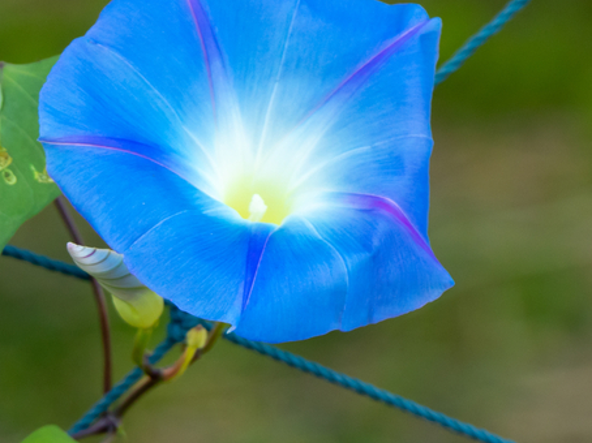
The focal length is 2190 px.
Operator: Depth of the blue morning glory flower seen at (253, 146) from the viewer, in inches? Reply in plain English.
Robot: In this image, the depth of the blue morning glory flower seen at (253, 146) is roughly 17.8 inches.
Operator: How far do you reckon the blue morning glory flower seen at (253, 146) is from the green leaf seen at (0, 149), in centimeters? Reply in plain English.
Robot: In the real scene, the blue morning glory flower seen at (253, 146) and the green leaf seen at (0, 149) are separated by 5.4 centimeters, point to point.
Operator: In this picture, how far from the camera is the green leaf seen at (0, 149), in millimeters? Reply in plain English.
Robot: From where the picture was taken, the green leaf seen at (0, 149) is about 461 millimeters away.
